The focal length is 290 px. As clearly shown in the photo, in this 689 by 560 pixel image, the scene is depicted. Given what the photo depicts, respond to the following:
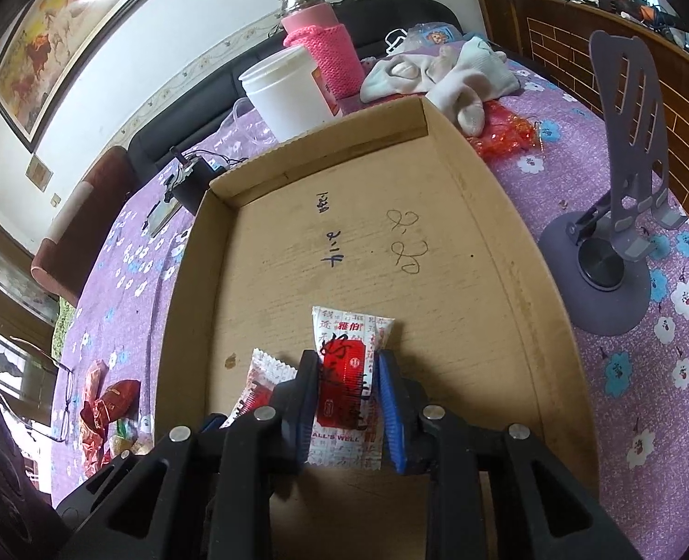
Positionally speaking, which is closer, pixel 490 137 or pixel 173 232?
pixel 490 137

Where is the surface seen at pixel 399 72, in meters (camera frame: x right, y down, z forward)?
(0.057, -0.218, 0.236)

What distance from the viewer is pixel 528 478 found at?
0.04 meters

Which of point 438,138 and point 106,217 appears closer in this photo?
point 438,138

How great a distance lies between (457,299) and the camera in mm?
135

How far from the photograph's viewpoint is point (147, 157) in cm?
121.0

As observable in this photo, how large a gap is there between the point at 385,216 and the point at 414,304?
6.5cm

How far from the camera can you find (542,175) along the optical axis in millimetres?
152

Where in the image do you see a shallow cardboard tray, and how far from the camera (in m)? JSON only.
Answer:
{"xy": [183, 296], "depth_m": 0.183}

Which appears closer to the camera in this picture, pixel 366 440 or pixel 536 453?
pixel 536 453

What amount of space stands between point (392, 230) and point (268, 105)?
205 millimetres

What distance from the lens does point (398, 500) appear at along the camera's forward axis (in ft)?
0.32

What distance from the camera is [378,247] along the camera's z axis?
16.8cm

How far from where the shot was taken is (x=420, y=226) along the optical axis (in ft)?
0.54

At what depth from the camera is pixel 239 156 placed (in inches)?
13.40

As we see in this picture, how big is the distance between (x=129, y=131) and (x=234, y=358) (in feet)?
6.42

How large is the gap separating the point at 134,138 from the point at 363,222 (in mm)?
1800

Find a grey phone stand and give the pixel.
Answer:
[627, 203]

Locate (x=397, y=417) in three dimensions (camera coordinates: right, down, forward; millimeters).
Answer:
(15, 40, 75)
